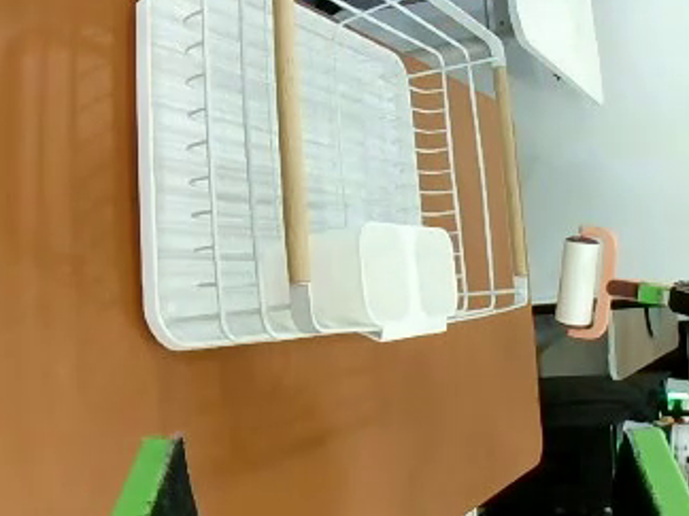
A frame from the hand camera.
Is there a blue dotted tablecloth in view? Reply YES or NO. NO
Point to a roller. (581, 279)
